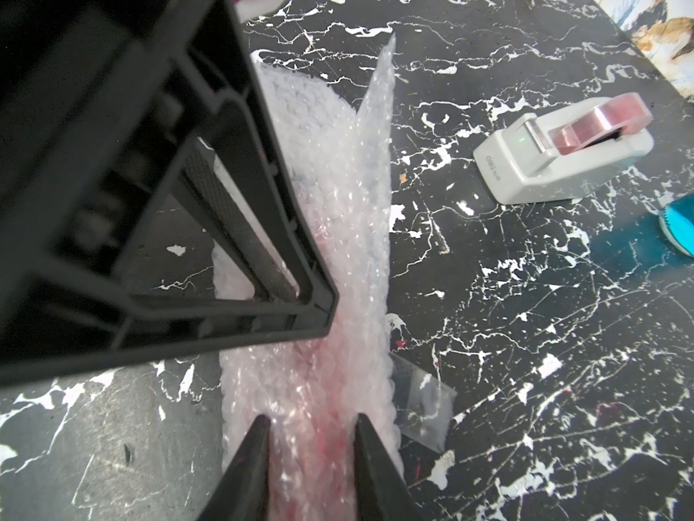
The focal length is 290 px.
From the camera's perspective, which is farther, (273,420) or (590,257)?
(590,257)

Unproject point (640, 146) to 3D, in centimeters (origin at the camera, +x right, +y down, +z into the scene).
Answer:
(20.8, -7.6, 23.7)

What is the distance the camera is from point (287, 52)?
0.234 metres

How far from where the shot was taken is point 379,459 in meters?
0.074

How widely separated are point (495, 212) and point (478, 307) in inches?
3.10

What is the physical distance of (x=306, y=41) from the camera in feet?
0.808

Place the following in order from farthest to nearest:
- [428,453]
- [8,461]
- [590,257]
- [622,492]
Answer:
[590,257] → [622,492] → [428,453] → [8,461]

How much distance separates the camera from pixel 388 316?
18.0 centimetres

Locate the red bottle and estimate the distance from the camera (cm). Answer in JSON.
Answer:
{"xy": [324, 450], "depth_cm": 9.7}

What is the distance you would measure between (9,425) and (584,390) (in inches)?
12.30

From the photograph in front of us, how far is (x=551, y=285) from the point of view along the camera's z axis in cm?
23.2

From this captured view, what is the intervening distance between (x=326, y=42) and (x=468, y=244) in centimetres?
19.8

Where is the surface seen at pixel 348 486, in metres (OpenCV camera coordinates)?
(0.000, 0.068, 0.094)

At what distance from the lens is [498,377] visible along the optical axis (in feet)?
0.623

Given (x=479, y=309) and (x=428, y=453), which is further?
(x=479, y=309)

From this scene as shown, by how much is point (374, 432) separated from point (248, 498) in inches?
1.52

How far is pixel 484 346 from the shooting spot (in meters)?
0.194

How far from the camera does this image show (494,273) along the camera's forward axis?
0.219m

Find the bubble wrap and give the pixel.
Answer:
[340, 202]
